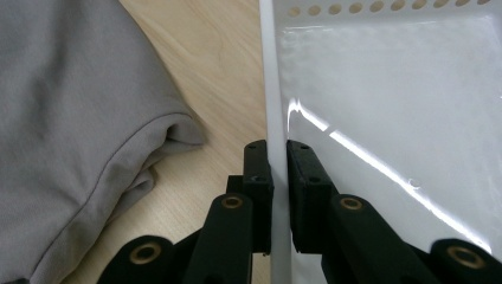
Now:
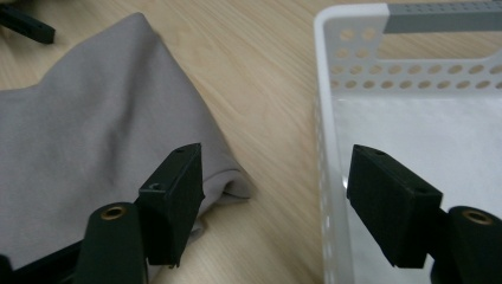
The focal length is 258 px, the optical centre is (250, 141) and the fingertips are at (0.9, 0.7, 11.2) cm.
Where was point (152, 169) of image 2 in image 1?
[88, 120]
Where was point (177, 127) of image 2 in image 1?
[116, 72]
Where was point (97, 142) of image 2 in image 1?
[19, 93]
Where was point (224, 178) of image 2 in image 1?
[166, 122]
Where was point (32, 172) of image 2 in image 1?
out of view
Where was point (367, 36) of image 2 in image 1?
out of view
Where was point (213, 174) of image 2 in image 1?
[153, 118]
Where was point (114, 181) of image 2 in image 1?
[44, 136]
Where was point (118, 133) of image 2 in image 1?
[48, 82]
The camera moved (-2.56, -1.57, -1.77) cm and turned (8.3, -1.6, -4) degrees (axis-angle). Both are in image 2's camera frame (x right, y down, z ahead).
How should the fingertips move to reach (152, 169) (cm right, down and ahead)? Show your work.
Same point in image 1: (88, 120)
Lens distortion: small
With the camera's turn undone = (88, 120) rotated by (-8.3, 1.6, 4) degrees = (99, 147)
Disparity in x = 99 − 152 = -53 px
Pixels from centre = 99 − 250 = -151 px
Depth = (focal length × move right − pixels from centre × move ahead) / disparity = (258 × (-2.56) − (-151) × (-1.77)) / (-53) = (-660.48 − 267.27) / (-53) = -927.75 / (-53) = 17.5 cm
Right of the camera = (x − centre x) × depth / focal length = (152 − 250) × 17.5 / 258 = -6.6 cm
Down from the camera = (y − centre y) × depth / focal length = (169 − 141) × 17.5 / 258 = 1.9 cm
Offset = (right, down, depth) − fingertips = (-6.6, 1.9, 17.5) − (0.9, 0.7, 11.2) = (-7.5, 1.2, 6.3) cm
Between the fingers? no
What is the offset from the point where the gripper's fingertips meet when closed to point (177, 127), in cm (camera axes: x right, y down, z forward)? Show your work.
Same point in image 1: (116, 72)
Lens distortion: small
With the camera's turn undone = (116, 72) rotated by (-8.3, 1.6, 4) degrees = (132, 103)
Disparity in x = 132 − 177 = -45 px
Pixels from centre = 132 − 250 = -118 px
Depth = (focal length × move right − pixels from centre × move ahead) / disparity = (258 × (-2.56) − (-118) × (-1.77)) / (-45) = (-660.48 − 208.86) / (-45) = -869.34 / (-45) = 19.3 cm
Right of the camera = (x − centre x) × depth / focal length = (177 − 250) × 19.3 / 258 = -5.5 cm
Down from the camera = (y − centre y) × depth / focal length = (127 − 141) × 19.3 / 258 = -1.0 cm
Offset = (right, down, depth) − fingertips = (-5.5, -1.0, 19.3) − (0.9, 0.7, 11.2) = (-6.4, -1.7, 8.1) cm
Between the fingers? no
